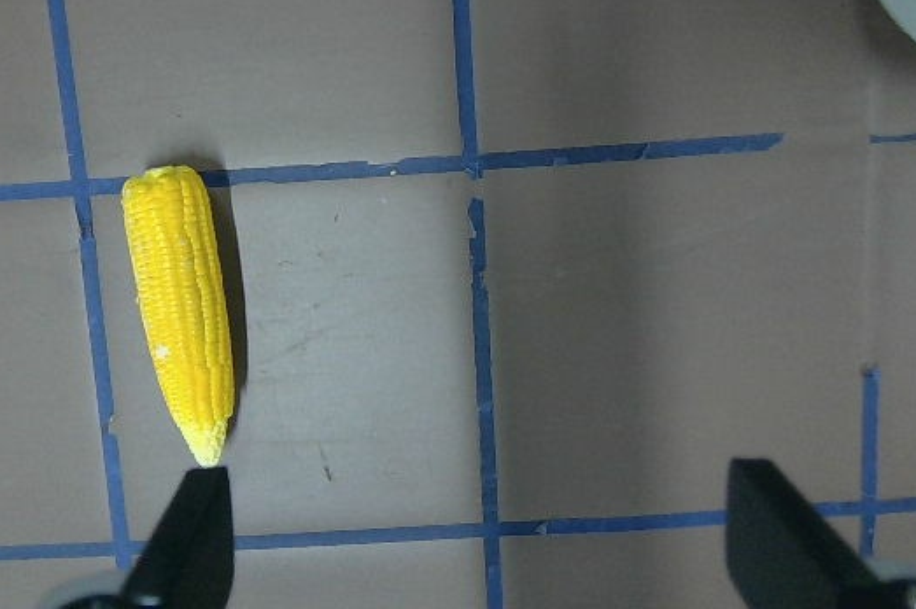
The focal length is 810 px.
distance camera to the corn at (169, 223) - 18.3 in
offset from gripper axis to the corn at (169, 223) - left: 6.0 in / up: 0.2 in
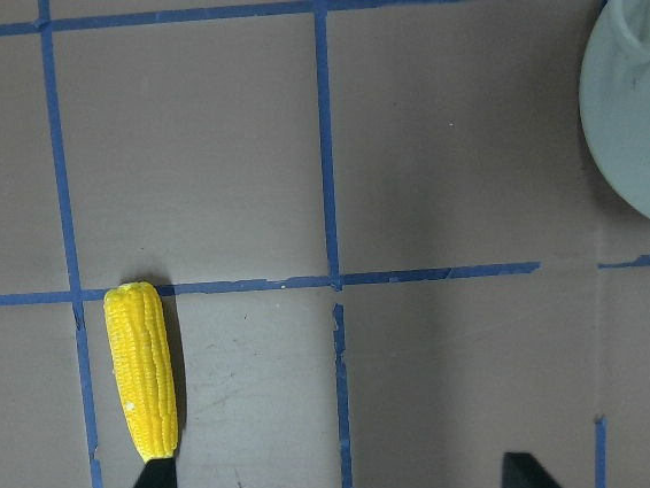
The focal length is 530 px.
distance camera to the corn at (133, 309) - 18.0 in
